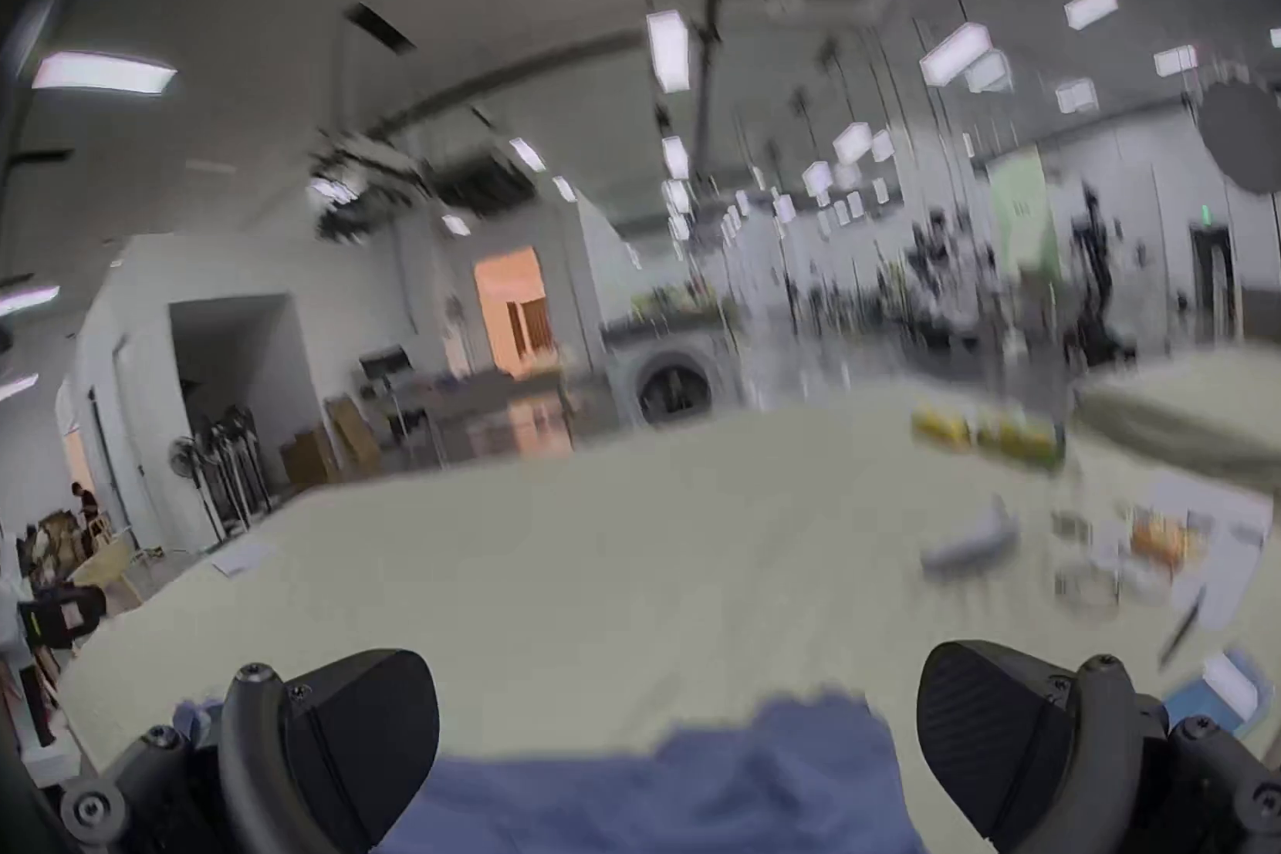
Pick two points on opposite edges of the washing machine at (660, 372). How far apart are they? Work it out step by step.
Real size ≈ 62.6 cm
Opposite edges: (608, 378), (739, 364)
Size in pixels = sqrt((739 - 608)^2 + (378 - 364)^2) = 132 px
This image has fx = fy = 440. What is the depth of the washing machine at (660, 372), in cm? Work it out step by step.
Distance = focal length * real size / size in pixels = 440 * 62.6 / 132 = 208.7 cm
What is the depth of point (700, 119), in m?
5.536
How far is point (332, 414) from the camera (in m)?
4.361
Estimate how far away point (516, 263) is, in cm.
646.9
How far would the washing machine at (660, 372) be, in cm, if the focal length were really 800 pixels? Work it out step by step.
Distance = focal length * real size / size in pixels = 800 * 62.6 / 132 = 379.4 cm
